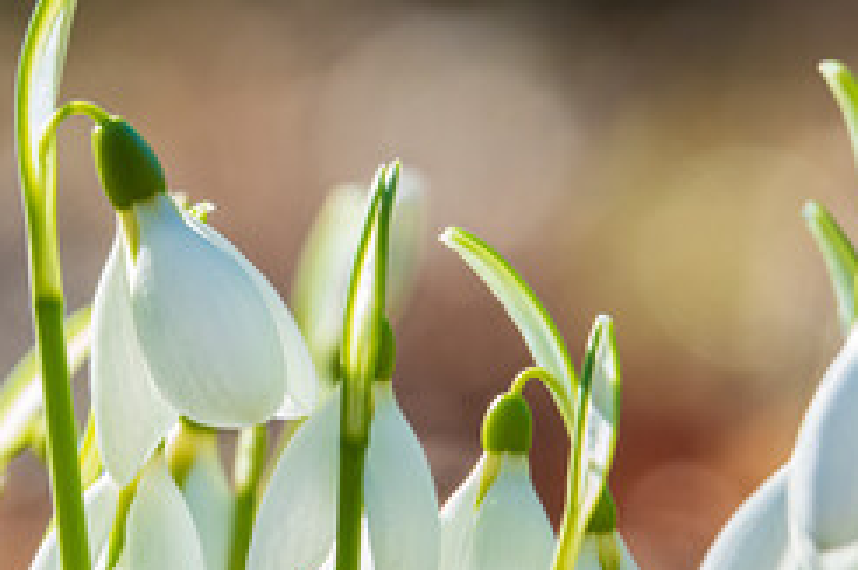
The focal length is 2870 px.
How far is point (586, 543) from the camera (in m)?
0.234
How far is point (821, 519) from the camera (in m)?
0.209
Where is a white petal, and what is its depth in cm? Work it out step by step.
Position in the image: (120, 379)
Edge pixels: (117, 239), (131, 477)
Span in pixels = sqrt((131 - 117)**2 + (477 - 239)**2) = 238 px
Physical span ~ 1.8 cm
Depth = focal length * physical span / span in pixels = 2870 * 1.8 / 238 = 21.7 cm
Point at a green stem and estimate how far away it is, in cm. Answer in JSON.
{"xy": [68, 473], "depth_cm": 22.2}
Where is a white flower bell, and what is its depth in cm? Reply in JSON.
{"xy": [852, 484], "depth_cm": 20.9}
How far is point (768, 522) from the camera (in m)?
0.225
